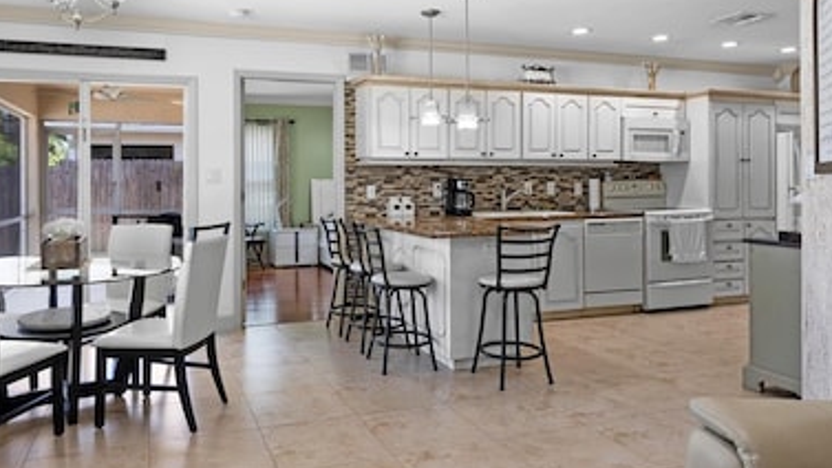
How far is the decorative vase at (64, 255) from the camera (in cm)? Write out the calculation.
Opposite edges: (39, 253), (83, 253)
Physical size ≈ 22.6 cm
Size in pixels = 83 - 39 = 44 px
Focal length ≈ 640 px
Distance = focal length · physical size / size in pixels = 640 · 22.6 / 44 = 328.7 cm
